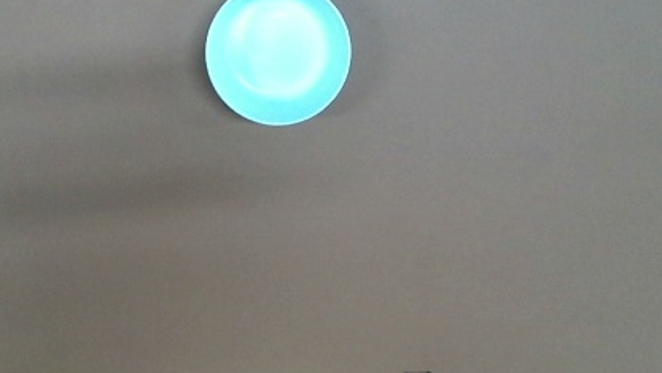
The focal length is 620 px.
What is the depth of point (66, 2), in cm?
54.6
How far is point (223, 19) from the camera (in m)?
0.528
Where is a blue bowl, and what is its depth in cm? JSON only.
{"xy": [279, 45], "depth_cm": 54.8}
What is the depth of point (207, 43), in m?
0.520
